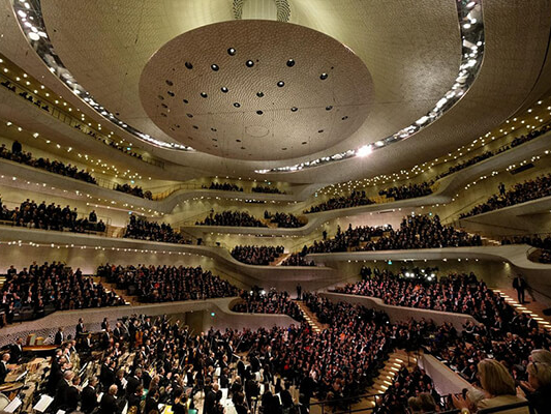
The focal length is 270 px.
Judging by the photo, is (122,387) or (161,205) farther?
(161,205)

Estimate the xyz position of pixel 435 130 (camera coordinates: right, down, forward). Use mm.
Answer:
(8552, -4078, 14956)

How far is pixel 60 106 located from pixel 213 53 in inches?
565

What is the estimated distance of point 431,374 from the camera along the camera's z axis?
1044 cm

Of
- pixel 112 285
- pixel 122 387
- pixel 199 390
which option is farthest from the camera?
pixel 112 285

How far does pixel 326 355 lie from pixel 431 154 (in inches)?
590

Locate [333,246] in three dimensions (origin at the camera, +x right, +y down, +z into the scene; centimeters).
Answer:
(446, 310, 2139)

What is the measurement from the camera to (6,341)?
9397 millimetres

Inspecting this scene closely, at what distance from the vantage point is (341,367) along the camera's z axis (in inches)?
364

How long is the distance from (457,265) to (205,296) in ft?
53.2

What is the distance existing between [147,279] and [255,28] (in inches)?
567

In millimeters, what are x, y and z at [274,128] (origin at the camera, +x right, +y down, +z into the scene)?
(-62, -2920, 10148)

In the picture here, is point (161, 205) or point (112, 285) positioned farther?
point (161, 205)

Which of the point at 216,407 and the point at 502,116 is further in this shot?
the point at 502,116

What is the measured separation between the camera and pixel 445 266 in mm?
18552

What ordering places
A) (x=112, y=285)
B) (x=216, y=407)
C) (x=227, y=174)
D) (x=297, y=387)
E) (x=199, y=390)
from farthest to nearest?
1. (x=227, y=174)
2. (x=112, y=285)
3. (x=297, y=387)
4. (x=199, y=390)
5. (x=216, y=407)

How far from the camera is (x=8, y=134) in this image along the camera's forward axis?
45.0 ft

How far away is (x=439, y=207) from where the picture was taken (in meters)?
21.8

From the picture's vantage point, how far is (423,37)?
8392 millimetres

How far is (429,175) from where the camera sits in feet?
76.2

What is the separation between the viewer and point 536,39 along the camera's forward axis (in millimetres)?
8165

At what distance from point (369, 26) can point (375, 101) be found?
4.14m

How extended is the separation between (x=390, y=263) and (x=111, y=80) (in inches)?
796
